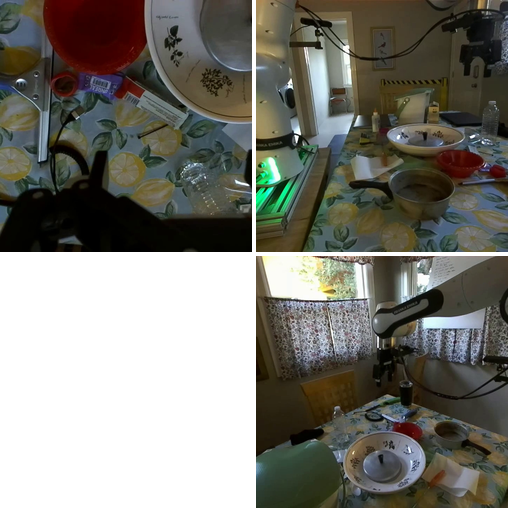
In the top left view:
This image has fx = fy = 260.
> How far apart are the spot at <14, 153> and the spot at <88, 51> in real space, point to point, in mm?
239 mm.
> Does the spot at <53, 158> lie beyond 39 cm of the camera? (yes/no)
Yes.
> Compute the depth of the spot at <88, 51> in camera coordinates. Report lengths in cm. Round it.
40 cm.
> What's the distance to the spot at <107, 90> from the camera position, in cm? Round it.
43 cm.
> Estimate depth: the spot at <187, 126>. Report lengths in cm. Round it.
48 cm.
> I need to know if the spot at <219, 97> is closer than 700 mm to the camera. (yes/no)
Yes.
